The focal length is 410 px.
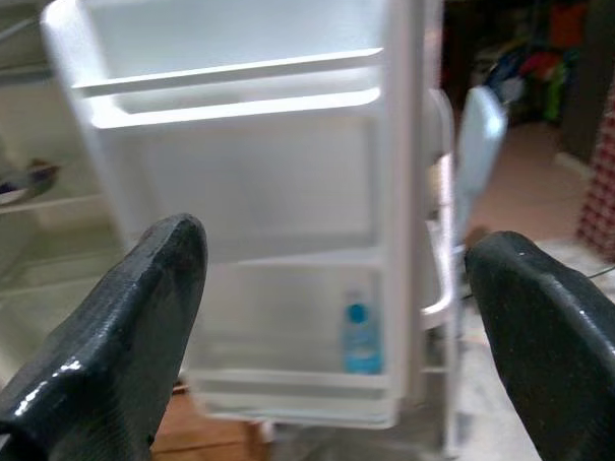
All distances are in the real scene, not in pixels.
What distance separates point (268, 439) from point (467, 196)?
2.435 feet

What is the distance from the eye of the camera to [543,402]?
2.92 inches

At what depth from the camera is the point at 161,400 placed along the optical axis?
0.245ft

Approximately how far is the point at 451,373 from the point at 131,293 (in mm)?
944

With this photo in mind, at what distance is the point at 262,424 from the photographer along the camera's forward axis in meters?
0.954

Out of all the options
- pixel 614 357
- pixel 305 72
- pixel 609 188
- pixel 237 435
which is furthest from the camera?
pixel 609 188

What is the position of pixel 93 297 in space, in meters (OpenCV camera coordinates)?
(-0.035, 0.011, 0.067)

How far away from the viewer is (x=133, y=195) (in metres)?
0.534

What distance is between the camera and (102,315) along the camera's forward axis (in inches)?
2.46

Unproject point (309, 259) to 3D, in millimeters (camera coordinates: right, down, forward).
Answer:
(2, 38, 539)

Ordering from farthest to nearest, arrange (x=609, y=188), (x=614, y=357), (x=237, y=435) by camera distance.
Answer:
(x=609, y=188), (x=237, y=435), (x=614, y=357)

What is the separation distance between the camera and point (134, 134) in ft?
1.549

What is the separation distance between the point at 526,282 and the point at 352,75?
36.5 cm

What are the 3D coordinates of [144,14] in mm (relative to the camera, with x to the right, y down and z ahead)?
(-177, -235, 441)

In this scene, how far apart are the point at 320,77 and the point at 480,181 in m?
0.664

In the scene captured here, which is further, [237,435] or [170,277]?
[237,435]

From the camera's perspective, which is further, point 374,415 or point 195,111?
point 374,415

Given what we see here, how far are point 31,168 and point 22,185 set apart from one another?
0.231 ft

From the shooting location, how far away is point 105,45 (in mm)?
464

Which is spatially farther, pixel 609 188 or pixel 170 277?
pixel 609 188

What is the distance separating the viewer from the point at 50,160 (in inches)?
33.78

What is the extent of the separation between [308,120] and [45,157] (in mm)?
781

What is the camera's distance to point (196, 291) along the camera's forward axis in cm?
9.3
